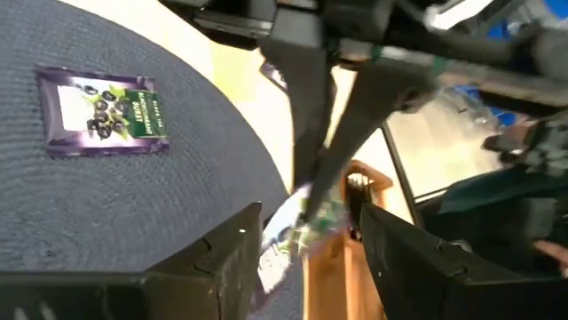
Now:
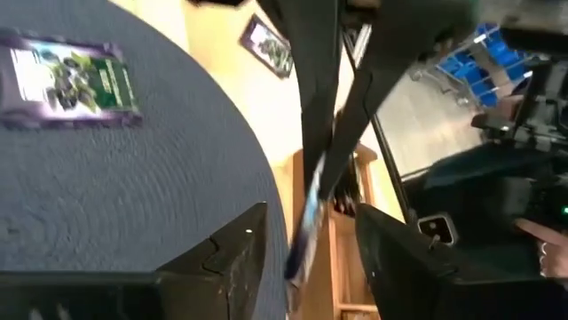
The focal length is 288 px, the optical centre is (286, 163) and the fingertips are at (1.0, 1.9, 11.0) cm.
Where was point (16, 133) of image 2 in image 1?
[58, 161]
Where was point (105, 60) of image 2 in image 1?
[138, 92]
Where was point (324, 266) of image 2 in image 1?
[340, 295]
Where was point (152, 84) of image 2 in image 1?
[179, 114]
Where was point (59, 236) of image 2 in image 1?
[91, 258]
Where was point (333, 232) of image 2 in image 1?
[349, 261]
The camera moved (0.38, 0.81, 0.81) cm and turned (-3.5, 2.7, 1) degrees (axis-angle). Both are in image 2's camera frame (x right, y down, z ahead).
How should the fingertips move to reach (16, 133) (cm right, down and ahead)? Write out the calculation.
Same point in image 1: (58, 161)
Lens distortion: small
Corrected for the turn = (58, 161) rotated by (3.5, -2.7, -1) degrees = (34, 147)
Disparity in x = 34 - 16 = 18 px
Pixels from centre = 34 - 286 = -252 px
Depth = (focal length * move right - pixels from centre * move ahead) / disparity = (288 * 0.38 - (-252) * 0.81) / 18 = (109.44 - (-204.12)) / 18 = 313.56 / 18 = 17.4 cm
Right of the camera: about -16.5 cm
Down from the camera: about -1.8 cm
Offset = (right, down, depth) - fingertips = (-16.5, -1.8, 17.4) - (1.0, 1.9, 11.0) = (-17.5, -3.7, 6.4) cm
Is that point where the fingertips would close? no
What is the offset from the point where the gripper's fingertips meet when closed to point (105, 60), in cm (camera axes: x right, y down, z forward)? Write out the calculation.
Same point in image 1: (138, 92)
Lens distortion: small
Corrected for the turn = (138, 92) rotated by (3.5, -2.7, -1) degrees = (116, 74)
Disparity in y = 74 - 60 = 14 px
Pixels from centre = 74 - 163 = -89 px
Depth = (focal length * move down - pixels from centre * move ahead) / disparity = (288 * 0.81 - (-89) * 0.81) / 14 = (233.28 - (-72.09)) / 14 = 305.37 / 14 = 21.8 cm
Right of the camera: about -13.9 cm
Down from the camera: about -7.9 cm
Offset = (right, down, depth) - fingertips = (-13.9, -7.9, 21.8) - (1.0, 1.9, 11.0) = (-14.9, -9.8, 10.8) cm
Is that point where the fingertips would close? no
